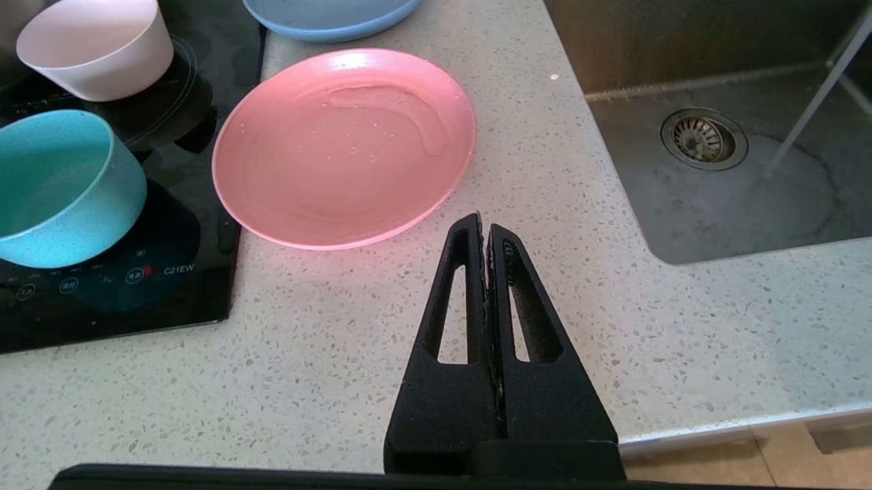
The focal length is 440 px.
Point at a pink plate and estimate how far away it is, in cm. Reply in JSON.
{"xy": [344, 147], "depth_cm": 37.0}
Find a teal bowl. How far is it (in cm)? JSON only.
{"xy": [62, 188], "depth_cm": 35.9}
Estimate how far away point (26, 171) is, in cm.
34.6
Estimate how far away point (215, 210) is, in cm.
34.3
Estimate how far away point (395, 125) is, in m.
0.374
